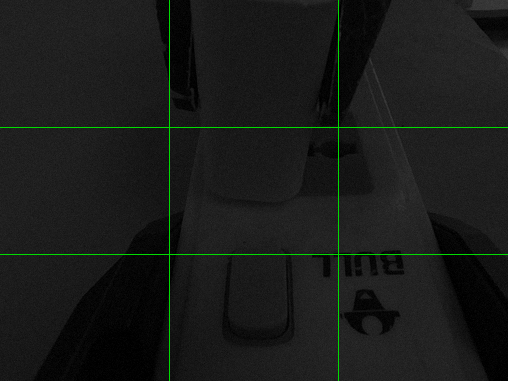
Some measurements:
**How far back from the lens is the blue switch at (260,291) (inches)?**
~2.9 in

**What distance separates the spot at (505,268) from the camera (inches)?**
~2.7 in

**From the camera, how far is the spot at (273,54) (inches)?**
~2.4 in

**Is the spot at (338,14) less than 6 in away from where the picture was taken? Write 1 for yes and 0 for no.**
1

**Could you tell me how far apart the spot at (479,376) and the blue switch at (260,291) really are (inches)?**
~1.6 in

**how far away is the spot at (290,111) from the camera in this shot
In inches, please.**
~2.8 in

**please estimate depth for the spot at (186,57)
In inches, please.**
~2.8 in

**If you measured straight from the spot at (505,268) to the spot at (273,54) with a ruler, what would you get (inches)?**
~2.3 in

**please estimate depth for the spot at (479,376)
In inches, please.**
~2.5 in

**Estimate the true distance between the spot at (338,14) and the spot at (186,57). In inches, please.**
~1.1 in

